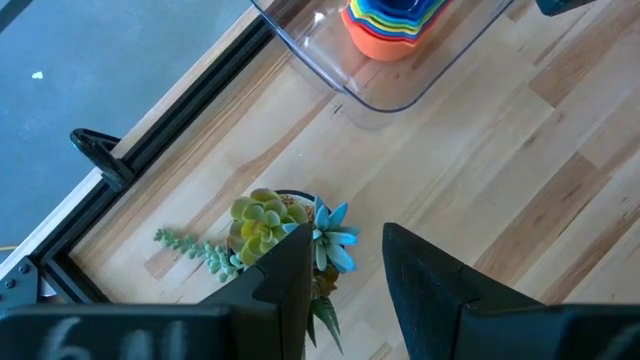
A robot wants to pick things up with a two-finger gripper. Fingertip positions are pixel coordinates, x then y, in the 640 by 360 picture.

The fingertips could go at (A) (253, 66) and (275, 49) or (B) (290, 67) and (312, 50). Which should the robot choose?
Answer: B

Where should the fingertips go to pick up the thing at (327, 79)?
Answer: [[315, 85], [332, 68]]

